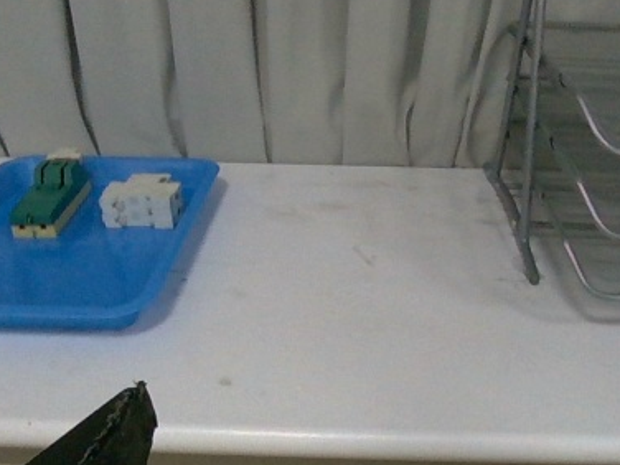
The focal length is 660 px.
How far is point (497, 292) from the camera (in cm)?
60.0
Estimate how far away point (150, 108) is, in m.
0.80
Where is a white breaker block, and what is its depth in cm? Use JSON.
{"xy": [144, 200], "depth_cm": 67.8}
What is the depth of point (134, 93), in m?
0.79
